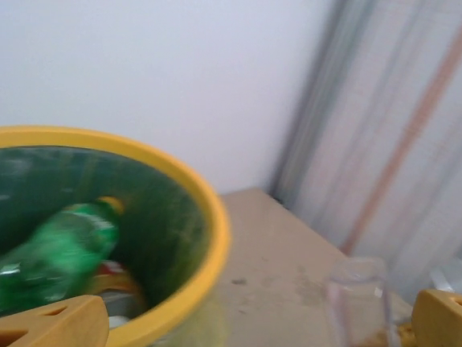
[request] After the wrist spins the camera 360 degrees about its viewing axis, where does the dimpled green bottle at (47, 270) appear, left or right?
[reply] left
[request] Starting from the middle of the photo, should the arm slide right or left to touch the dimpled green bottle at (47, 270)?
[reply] left
